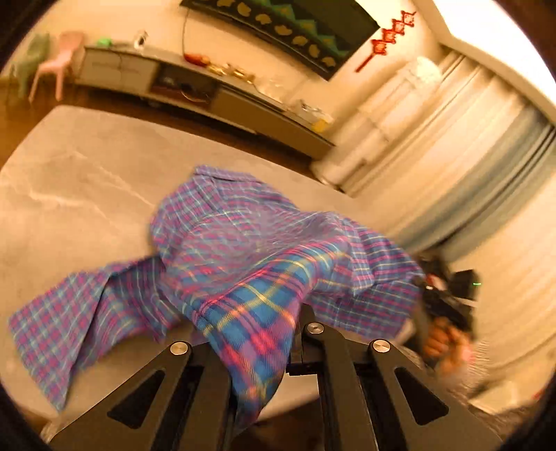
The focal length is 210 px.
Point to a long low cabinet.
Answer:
(215, 93)

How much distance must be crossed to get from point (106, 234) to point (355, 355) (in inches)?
14.29

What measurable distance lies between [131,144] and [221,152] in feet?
0.889

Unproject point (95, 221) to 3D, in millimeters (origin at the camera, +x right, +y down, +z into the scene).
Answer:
(-296, -17, 263)

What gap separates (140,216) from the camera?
32.7cm

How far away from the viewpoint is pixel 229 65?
1.462 m

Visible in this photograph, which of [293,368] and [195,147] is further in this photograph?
[195,147]

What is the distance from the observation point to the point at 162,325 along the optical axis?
0.654 feet

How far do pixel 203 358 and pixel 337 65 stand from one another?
2305 mm

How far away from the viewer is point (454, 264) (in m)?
1.345

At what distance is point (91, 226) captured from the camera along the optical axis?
25.4 centimetres

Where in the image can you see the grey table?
(76, 180)

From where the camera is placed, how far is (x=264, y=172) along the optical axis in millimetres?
667

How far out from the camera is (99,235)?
25.8 cm

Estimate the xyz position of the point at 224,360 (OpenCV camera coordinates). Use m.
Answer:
(-0.017, 0.044, 0.062)

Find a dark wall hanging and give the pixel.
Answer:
(288,27)

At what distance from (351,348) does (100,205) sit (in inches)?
16.00

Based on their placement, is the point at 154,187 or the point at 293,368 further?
the point at 154,187

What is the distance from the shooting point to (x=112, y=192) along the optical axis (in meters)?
0.310

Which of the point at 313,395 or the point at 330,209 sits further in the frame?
the point at 330,209
